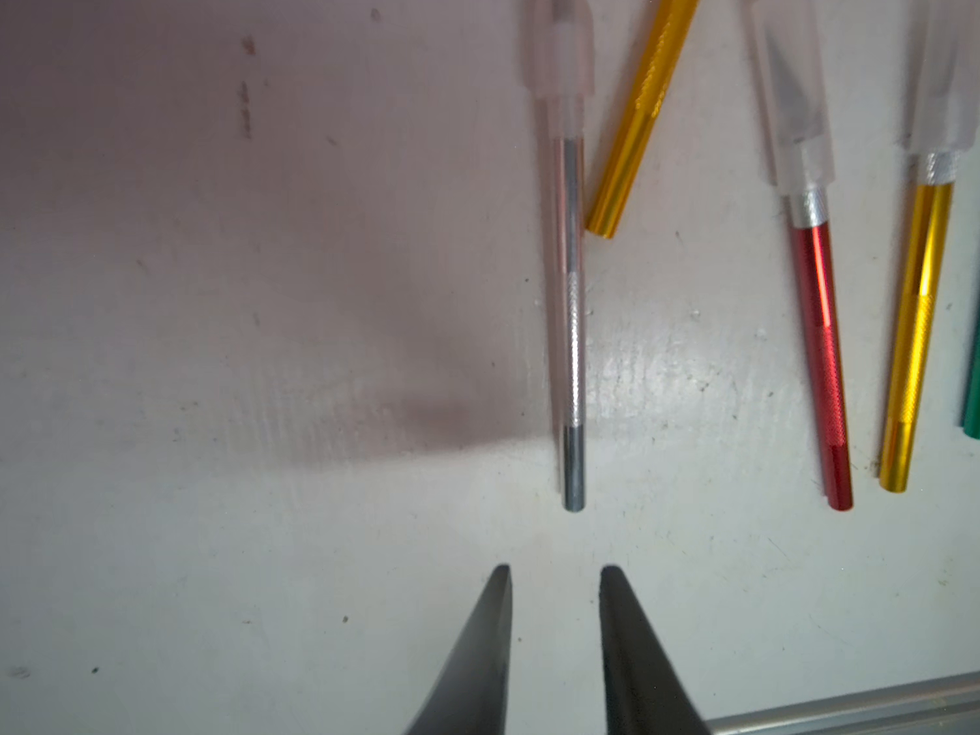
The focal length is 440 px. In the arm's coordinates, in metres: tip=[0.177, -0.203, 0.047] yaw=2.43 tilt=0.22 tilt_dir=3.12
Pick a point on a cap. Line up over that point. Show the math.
Cap: pixel (785, 32)
Spot straight below the gripper: (533, 484)
Error right in the picture ≈ 0.058 m
Error up in the picture ≈ 0.110 m
Picture right, in the arm's axes = (cos(yaw), sin(yaw)) = (cos(2.43), sin(2.43)) = (-0.757, 0.653)
Picture up, in the arm's axes = (-sin(yaw), cos(yaw)) = (-0.653, -0.757)
Move = error right × picture right + error up × picture up = 0.058 × (-0.757, 0.653) + 0.110 × (-0.653, -0.757) = (-0.116, -0.045) m
Goal = tip + move = (0.177, -0.203) + (-0.116, -0.045) = (0.061, -0.248) m
Length of the move = √((-0.116)² + (-0.045)²) = 0.124 m
Lined up already (within 0.02 m)? 0.124 ≥ 0.02, so no
